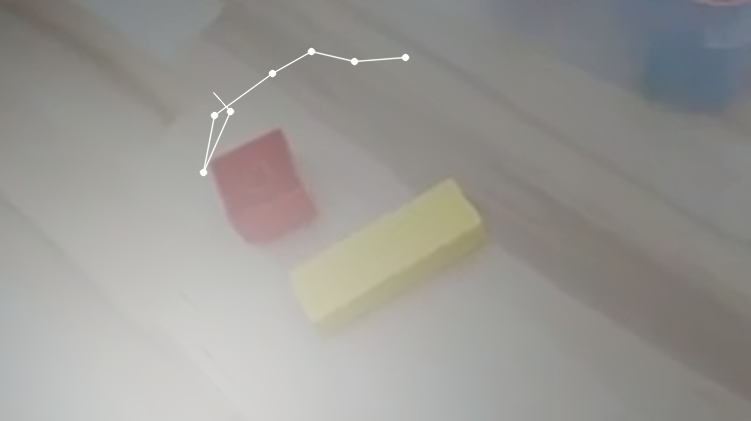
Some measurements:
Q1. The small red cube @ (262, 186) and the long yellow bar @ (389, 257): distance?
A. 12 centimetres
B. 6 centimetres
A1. B.

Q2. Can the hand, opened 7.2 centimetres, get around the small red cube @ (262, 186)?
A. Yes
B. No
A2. A.

